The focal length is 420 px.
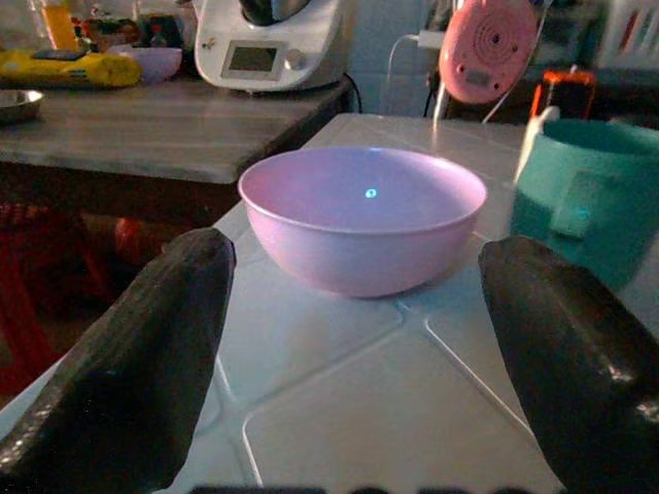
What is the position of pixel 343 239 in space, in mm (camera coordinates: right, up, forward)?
(8, 0, 199)

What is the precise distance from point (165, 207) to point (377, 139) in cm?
29.7

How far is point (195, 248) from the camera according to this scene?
8.5 cm

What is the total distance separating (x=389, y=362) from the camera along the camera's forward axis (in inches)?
7.59

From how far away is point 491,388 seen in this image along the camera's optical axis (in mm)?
179

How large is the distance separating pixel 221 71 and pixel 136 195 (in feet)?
1.349

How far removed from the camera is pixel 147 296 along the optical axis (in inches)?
2.66

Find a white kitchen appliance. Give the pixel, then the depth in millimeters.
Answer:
[270, 42], 812 millimeters

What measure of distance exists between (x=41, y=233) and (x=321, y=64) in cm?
70.9

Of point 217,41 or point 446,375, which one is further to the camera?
point 217,41

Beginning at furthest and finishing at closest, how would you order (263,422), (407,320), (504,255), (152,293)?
(407,320) > (263,422) > (504,255) > (152,293)

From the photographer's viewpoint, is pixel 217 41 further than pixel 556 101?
Yes

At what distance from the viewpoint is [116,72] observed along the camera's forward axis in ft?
2.845

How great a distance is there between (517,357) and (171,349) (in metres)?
0.065

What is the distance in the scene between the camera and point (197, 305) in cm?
7.5

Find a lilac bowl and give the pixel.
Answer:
(361, 216)

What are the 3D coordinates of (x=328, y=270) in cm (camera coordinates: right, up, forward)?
(0.1, -1.6, 21.6)

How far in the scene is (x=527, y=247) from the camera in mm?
88

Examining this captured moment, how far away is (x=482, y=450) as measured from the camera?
15.2 centimetres
